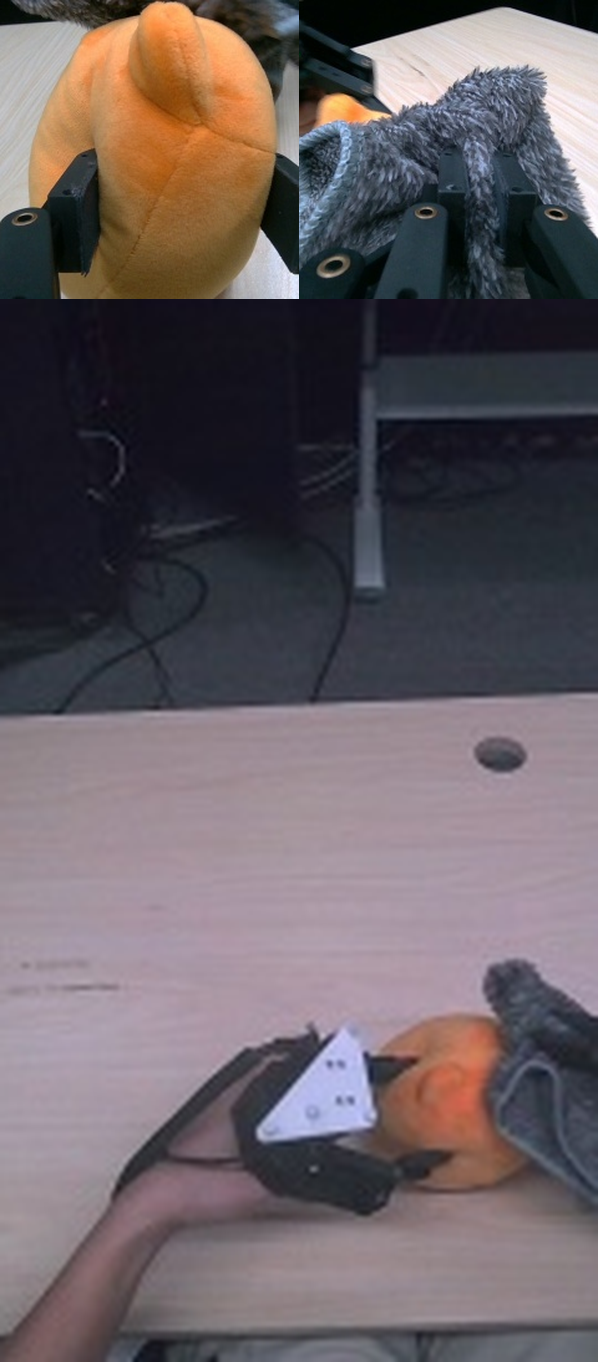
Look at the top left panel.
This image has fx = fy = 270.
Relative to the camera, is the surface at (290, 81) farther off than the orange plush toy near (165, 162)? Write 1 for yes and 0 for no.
1
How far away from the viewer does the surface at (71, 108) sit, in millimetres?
92
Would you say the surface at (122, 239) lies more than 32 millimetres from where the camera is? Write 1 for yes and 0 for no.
1
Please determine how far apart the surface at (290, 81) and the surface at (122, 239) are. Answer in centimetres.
23.8
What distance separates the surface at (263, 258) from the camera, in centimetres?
14.7
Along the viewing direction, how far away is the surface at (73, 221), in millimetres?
69
